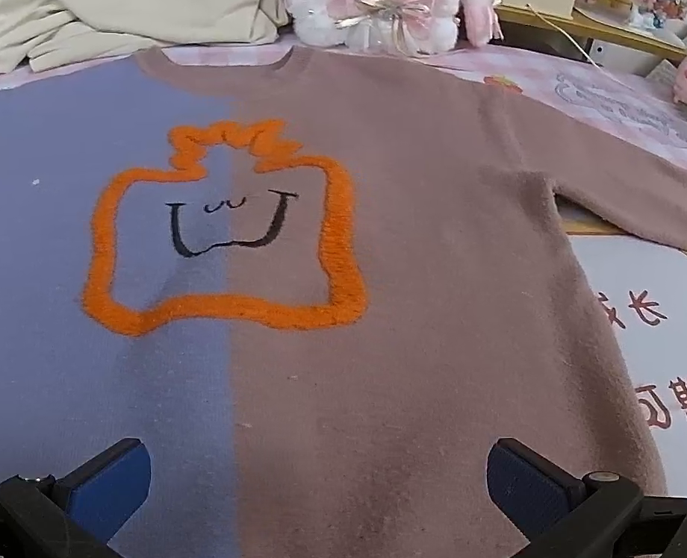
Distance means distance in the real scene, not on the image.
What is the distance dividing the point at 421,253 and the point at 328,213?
0.174 feet

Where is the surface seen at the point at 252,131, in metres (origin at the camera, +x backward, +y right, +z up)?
(-0.349, -0.058, 0.096)

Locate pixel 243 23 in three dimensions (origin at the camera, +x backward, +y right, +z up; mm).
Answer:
(-468, -89, 236)

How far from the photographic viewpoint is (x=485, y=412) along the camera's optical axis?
0.220 metres

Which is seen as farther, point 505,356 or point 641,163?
point 641,163

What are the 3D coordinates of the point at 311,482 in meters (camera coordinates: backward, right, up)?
(-0.187, -0.011, -0.071)

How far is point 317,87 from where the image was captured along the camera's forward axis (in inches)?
15.72

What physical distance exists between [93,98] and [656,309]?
39.8 cm

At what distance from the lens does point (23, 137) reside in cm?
31.9

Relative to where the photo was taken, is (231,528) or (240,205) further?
(240,205)

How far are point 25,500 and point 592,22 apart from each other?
740 mm

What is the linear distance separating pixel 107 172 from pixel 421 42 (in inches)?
12.88

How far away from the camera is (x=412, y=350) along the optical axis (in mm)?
238

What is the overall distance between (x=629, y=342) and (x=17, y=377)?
29.6cm

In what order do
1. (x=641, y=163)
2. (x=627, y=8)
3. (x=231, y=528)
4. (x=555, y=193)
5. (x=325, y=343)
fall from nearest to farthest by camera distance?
(x=231, y=528)
(x=325, y=343)
(x=555, y=193)
(x=641, y=163)
(x=627, y=8)

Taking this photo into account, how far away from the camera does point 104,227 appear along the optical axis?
0.877 ft

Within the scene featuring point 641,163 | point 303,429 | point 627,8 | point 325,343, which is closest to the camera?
point 303,429

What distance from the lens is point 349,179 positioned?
31.6 cm

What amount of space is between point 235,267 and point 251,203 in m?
0.048

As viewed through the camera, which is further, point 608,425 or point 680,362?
point 680,362

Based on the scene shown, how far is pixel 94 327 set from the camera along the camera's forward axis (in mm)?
221

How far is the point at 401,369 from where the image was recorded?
0.229 m

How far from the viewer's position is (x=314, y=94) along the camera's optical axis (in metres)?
0.393
